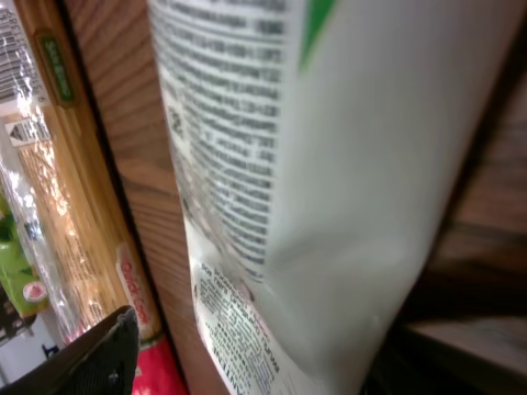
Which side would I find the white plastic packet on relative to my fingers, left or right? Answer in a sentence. Measured against the claw, the white plastic packet lies right.
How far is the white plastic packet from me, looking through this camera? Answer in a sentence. The camera sees the white plastic packet at a depth of 5.6 centimetres.
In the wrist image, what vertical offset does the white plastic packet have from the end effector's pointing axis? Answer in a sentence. To line the gripper up with the white plastic packet in its own frame, it must move 6.3 centimetres up.
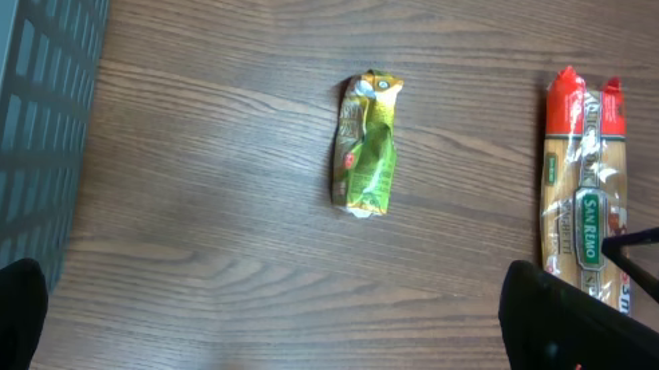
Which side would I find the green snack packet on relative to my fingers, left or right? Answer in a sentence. Measured against the claw, the green snack packet lies right.
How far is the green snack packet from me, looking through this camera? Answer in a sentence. The camera sees the green snack packet at a depth of 39.3 centimetres.
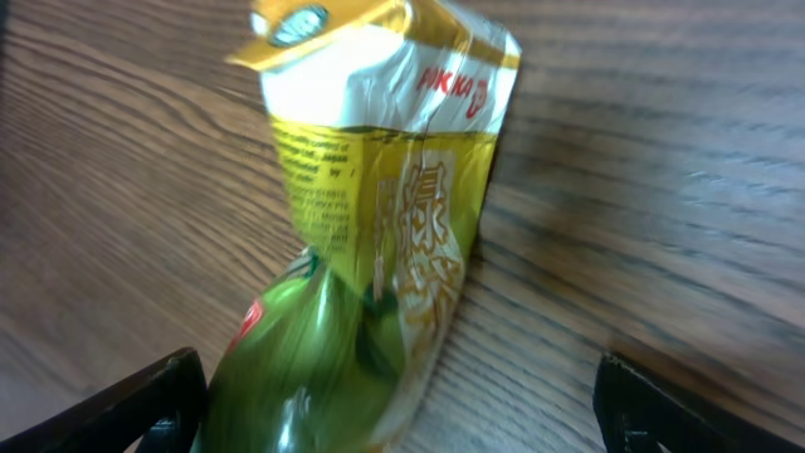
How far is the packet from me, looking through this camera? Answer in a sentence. The camera sees the packet at a depth of 7.0 centimetres.
